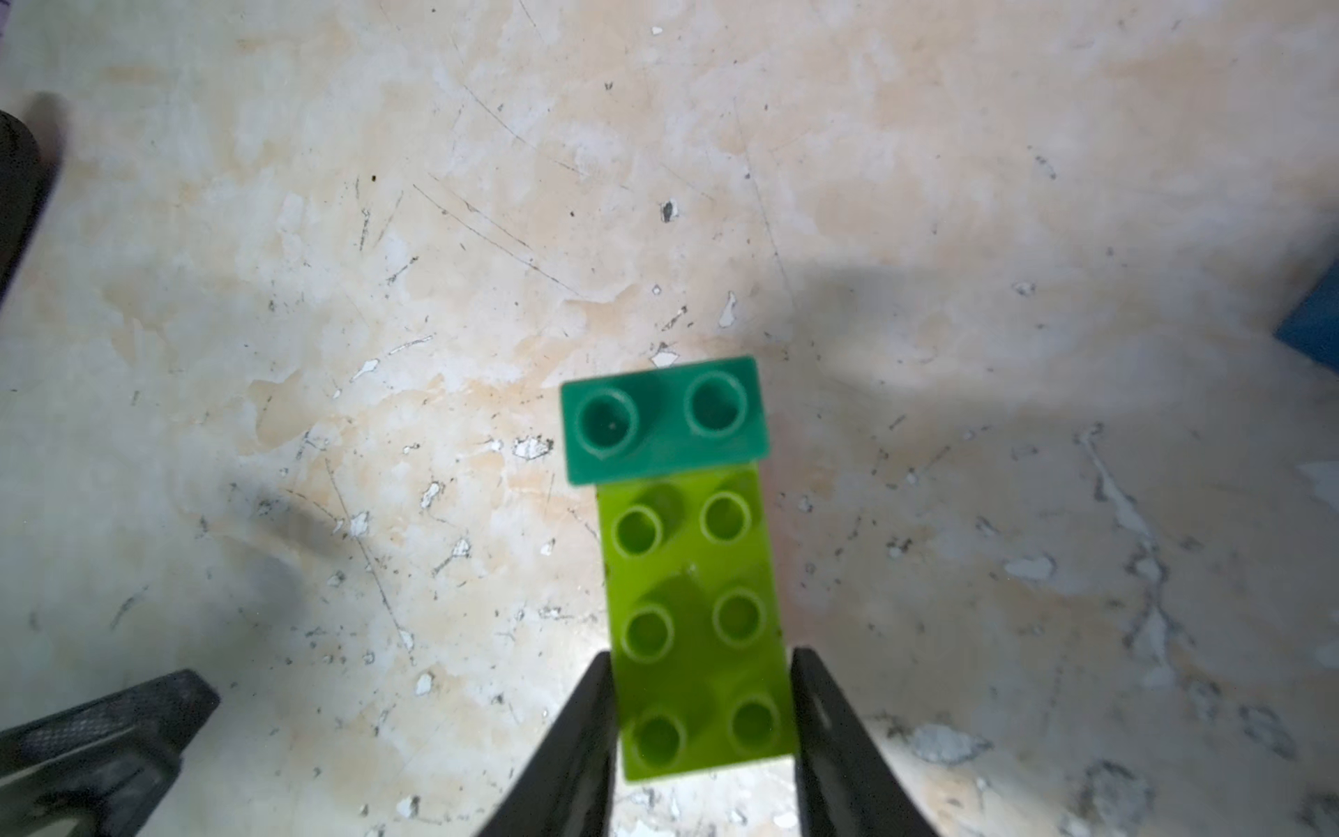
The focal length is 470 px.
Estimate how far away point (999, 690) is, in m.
0.113
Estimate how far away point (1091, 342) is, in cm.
11.6
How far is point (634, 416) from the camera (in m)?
0.079
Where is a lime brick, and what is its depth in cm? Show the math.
Position in the image: (696, 616)
Endpoints: (610, 632), (778, 610)
Size in pixels = √((778 - 610)² + (632 - 610)²) = 169 px
Actual size ≈ 3.0 cm
Distance = focal length · actual size / size in pixels = 470 · 3.0 / 169 = 8.3 cm
